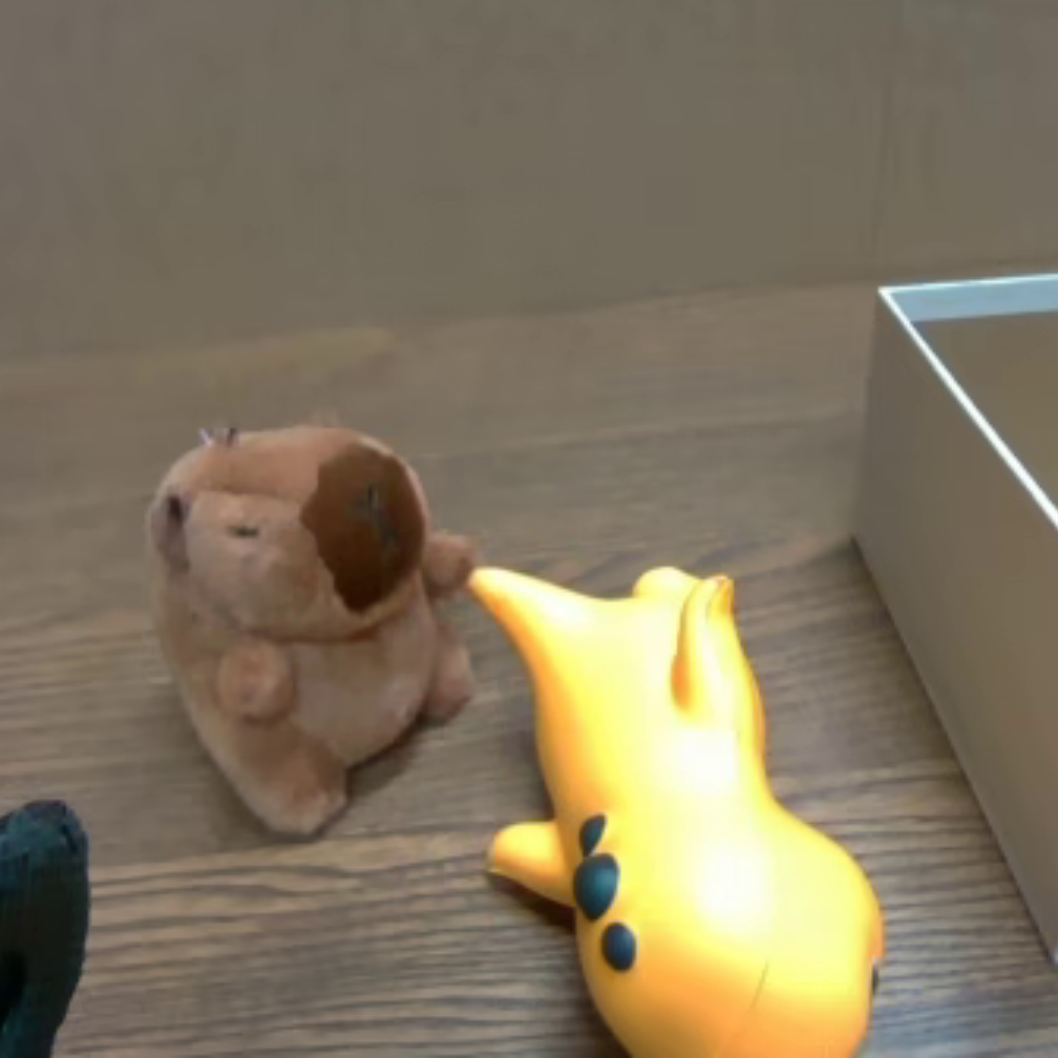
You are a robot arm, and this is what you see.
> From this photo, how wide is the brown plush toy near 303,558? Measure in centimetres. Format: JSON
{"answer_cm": 8.7}
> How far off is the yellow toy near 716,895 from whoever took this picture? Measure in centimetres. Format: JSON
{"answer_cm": 20.1}
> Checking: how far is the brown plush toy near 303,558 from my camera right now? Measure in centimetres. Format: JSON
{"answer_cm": 25.7}
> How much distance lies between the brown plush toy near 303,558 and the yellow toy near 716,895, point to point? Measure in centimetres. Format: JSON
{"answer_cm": 12.9}
